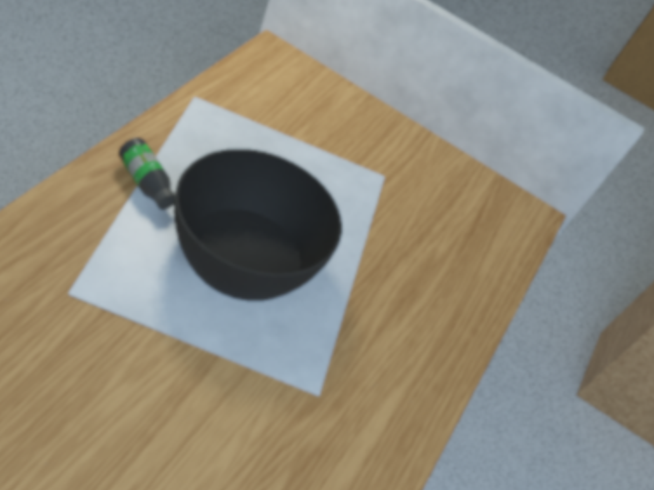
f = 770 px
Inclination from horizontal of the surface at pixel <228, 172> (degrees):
76
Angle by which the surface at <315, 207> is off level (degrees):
77
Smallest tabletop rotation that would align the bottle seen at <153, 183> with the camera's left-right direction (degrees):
55
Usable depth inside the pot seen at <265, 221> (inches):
3.6
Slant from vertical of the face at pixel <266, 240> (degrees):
90
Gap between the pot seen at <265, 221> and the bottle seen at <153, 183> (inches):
0.7
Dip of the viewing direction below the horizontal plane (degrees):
44
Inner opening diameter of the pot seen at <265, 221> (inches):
8.8
